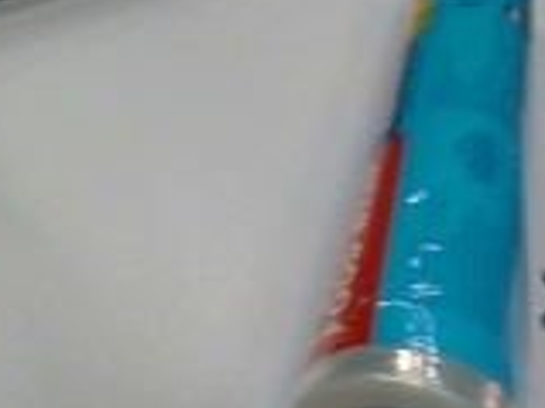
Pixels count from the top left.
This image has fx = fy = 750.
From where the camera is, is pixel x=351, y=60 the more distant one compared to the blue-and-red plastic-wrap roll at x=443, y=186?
Yes

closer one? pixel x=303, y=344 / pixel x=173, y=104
Pixel x=303, y=344

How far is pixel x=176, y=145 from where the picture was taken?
Around 32.4 centimeters

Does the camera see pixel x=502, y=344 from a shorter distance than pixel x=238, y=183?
Yes

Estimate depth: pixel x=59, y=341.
Around 24.5 centimeters

